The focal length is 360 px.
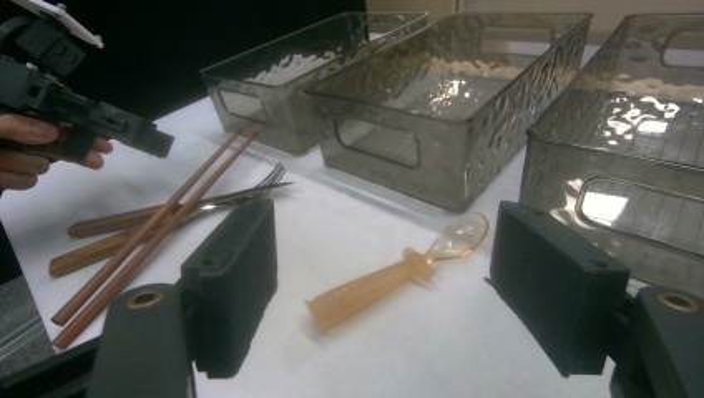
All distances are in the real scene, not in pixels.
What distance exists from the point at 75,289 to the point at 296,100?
237 mm

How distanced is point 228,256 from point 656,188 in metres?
0.19

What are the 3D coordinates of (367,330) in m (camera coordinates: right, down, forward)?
(0.009, 0.075, 0.206)

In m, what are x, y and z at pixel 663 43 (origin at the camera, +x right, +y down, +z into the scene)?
(0.289, -0.144, 0.332)

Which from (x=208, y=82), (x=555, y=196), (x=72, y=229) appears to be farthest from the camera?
(x=208, y=82)

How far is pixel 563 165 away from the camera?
189 millimetres

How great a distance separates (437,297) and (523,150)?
0.589 feet

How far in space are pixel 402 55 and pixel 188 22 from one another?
385mm

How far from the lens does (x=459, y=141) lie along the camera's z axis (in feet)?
0.76

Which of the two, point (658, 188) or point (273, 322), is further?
point (273, 322)

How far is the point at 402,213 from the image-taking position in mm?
281

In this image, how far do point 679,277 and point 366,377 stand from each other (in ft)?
0.55

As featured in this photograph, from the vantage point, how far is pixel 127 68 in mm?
551

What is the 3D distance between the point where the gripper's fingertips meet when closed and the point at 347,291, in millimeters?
109

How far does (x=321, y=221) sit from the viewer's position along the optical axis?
0.29 metres

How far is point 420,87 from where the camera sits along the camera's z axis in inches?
17.52

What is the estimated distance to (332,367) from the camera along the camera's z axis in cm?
19.2

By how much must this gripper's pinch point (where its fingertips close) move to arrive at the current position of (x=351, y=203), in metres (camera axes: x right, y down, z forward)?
(-0.009, -0.003, 0.188)

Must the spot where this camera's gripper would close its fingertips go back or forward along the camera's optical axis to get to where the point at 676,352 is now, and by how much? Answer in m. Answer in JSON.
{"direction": "back", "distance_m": 0.065}

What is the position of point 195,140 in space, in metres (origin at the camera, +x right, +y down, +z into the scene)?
(-0.196, -0.074, 0.451)

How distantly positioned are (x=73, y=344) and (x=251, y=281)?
22.6 cm

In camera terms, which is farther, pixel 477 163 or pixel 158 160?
pixel 158 160

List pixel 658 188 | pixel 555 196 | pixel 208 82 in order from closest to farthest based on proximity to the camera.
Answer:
pixel 658 188
pixel 555 196
pixel 208 82

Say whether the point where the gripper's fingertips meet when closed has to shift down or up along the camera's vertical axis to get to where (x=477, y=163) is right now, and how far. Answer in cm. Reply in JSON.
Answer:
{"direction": "up", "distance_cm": 3.2}

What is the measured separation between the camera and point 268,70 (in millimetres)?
483

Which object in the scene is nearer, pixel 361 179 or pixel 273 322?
pixel 273 322

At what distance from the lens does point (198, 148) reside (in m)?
0.43
